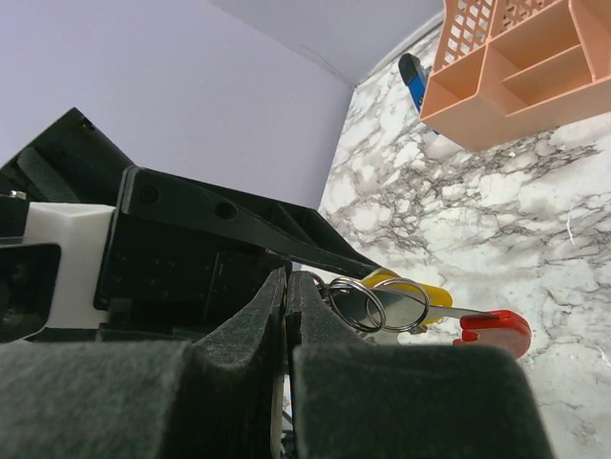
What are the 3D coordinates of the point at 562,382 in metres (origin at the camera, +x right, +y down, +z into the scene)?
(0.202, 0.119, 0.293)

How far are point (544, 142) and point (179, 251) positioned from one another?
383 mm

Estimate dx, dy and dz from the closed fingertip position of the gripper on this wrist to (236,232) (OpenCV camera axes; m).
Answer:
(-0.025, -0.018, 0.018)

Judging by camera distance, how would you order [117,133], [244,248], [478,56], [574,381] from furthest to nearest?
[117,133]
[478,56]
[574,381]
[244,248]

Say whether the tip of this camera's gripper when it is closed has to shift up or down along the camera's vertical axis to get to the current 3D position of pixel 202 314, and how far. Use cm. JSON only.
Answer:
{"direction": "down", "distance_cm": 2.3}

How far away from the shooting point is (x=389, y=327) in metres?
0.176

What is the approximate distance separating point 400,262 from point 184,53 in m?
0.614

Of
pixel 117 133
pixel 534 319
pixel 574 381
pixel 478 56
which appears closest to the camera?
pixel 574 381

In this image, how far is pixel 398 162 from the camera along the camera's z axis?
0.613 meters

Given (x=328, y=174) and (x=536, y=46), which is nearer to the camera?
(x=536, y=46)

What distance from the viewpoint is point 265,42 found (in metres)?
0.853

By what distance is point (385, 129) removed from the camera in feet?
2.264

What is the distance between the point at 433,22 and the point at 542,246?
0.517 metres

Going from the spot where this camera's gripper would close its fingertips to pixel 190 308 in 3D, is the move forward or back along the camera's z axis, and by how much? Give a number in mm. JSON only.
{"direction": "forward", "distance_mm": 35}

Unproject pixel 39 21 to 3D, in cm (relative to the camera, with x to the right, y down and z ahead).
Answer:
(-47.6, -37.2, 66.1)

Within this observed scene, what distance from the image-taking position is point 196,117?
77.0 centimetres

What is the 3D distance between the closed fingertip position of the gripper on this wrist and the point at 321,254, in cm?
2.3

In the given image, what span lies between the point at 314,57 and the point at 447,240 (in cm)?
62.3

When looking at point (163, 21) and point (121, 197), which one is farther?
point (163, 21)

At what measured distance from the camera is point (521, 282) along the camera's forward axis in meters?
0.353

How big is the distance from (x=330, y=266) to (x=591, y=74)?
0.312 metres

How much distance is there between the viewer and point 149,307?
0.580ft

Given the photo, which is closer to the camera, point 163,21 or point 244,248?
point 244,248

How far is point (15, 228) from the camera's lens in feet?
0.475

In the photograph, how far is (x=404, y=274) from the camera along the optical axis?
0.503 metres

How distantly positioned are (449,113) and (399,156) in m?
0.207

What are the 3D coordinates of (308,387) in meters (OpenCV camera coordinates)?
(0.000, 0.013, 0.032)
